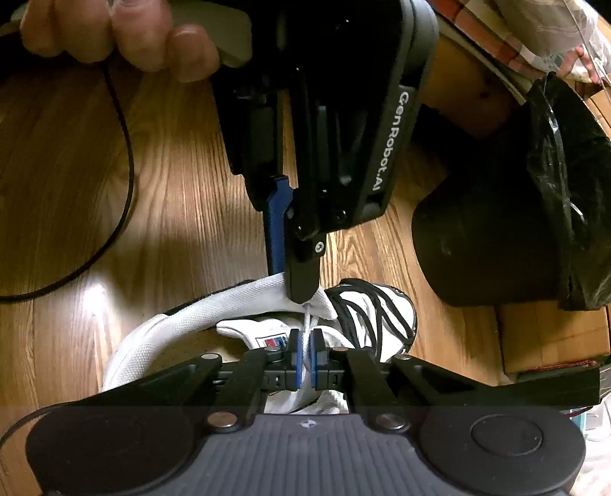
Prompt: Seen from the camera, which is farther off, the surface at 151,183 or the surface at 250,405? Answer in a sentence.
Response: The farther one is the surface at 151,183.

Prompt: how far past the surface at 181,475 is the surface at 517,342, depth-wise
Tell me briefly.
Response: About 0.393 m.

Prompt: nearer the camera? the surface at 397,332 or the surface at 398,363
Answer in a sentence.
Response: The surface at 398,363 is closer to the camera.

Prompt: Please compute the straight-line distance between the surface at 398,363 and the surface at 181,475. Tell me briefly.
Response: ~0.071 m

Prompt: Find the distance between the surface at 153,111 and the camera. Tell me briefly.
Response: Looks like 0.257 m.

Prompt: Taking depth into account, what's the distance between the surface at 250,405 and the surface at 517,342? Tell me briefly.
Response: approx 0.579 m

